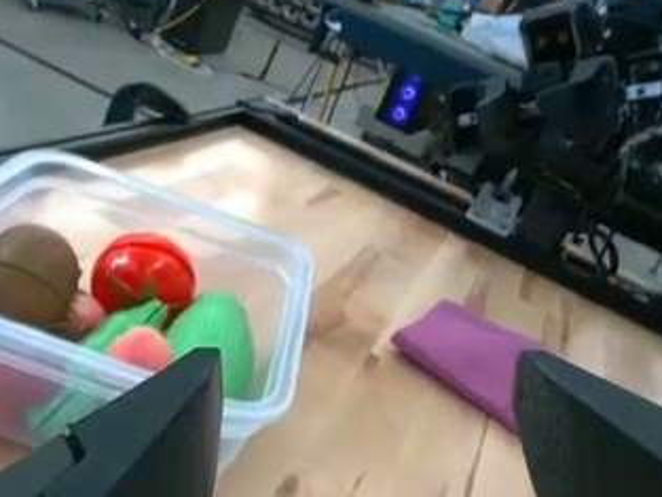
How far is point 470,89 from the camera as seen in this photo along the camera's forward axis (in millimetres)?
621

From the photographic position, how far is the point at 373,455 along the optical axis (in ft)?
1.12

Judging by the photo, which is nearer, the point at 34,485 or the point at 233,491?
the point at 34,485

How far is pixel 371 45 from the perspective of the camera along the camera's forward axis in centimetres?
112.8

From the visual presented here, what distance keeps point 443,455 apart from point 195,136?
0.47 meters

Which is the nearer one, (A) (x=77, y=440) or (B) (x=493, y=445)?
(A) (x=77, y=440)

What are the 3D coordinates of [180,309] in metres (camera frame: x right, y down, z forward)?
(-0.080, 0.033, 0.362)

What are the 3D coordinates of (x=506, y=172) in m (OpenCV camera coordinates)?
(0.196, -0.085, 0.777)

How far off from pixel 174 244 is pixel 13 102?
2609 millimetres

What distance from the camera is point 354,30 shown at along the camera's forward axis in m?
1.14

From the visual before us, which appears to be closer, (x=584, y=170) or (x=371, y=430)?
(x=371, y=430)

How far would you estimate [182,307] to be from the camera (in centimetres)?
35.9

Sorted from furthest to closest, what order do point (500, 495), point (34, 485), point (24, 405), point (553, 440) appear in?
point (500, 495), point (24, 405), point (553, 440), point (34, 485)

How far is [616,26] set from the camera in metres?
0.56

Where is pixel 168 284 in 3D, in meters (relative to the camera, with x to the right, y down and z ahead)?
(-0.086, 0.019, 0.358)

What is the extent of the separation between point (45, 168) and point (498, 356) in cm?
31.8

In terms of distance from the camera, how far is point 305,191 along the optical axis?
0.70 metres

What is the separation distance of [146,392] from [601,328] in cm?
66.2

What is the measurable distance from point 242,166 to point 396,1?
26.35 inches

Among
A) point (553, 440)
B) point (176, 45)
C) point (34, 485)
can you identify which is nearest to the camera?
point (34, 485)

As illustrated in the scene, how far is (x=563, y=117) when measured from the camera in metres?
0.57

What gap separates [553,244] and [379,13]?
539mm

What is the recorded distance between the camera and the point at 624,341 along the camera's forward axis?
67.5 centimetres
